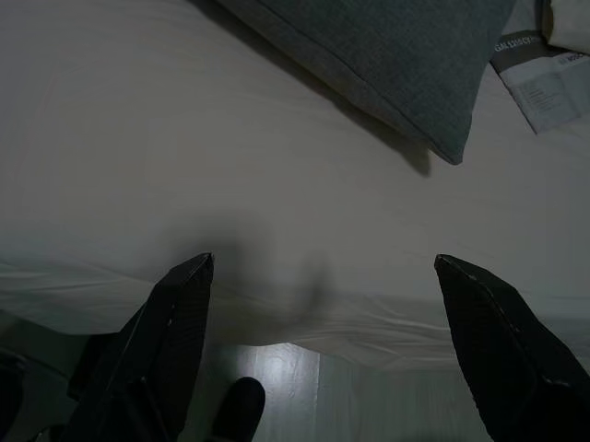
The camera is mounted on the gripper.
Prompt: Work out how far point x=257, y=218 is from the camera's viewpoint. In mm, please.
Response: 280 millimeters

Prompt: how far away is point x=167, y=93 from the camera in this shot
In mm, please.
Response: 297 millimeters

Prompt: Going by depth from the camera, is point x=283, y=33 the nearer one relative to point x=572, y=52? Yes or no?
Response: yes

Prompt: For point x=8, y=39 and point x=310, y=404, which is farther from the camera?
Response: point x=310, y=404

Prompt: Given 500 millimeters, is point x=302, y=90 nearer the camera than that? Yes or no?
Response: yes

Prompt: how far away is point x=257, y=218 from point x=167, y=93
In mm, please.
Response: 127 millimeters

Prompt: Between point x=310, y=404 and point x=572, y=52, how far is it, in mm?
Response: 644 millimeters

